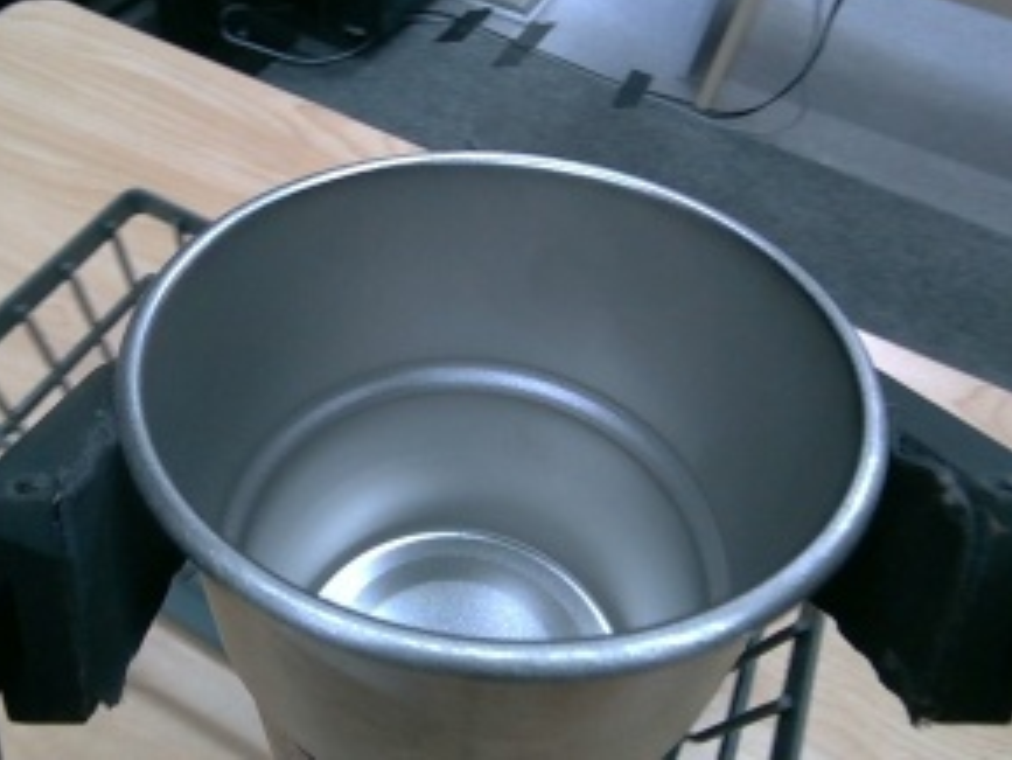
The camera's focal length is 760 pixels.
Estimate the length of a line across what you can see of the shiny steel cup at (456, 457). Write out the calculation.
Actual size ≈ 6.4 cm
Opposite edges: (131, 457), (884, 457)
Apparent size = 884 - 131 = 753 px
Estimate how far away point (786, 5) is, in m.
1.656
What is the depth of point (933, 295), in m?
1.288
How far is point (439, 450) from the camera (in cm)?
12.4
